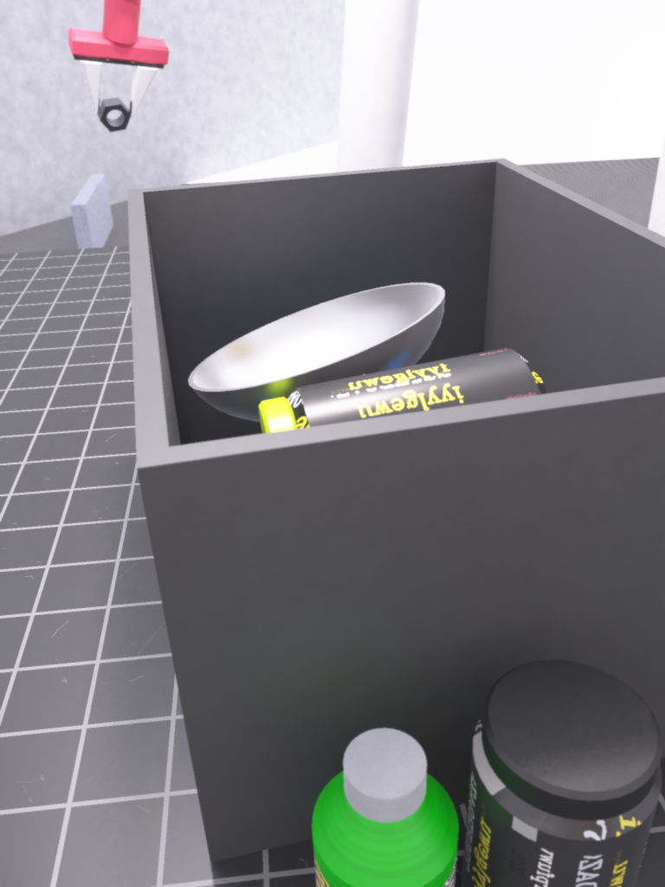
**For this image, is the camera closer to the bottle near [384, 819] or not, when compared with the bowl near [321, 346]? True or false?**
True

**For this image, is the camera closer to the spot at pixel [610, 487] or not, when compared with the nut near [118, 122]? True or false?**
True

**For this image, is the camera closer to the spot at pixel [172, 294] or not, when compared with the spot at pixel [461, 845]? True or false?**
False

**For this image, is the camera closer to the spot at pixel [502, 290] or not, when compared with the spot at pixel [27, 227]? True or false?**
True

**What distance separates the spot at pixel [633, 517] from the camera? (Unit: cm) Digits only.**
33.0

**What distance separates the spot at pixel [377, 730] from the camera? (Unit: cm) Digits only.**
30.3

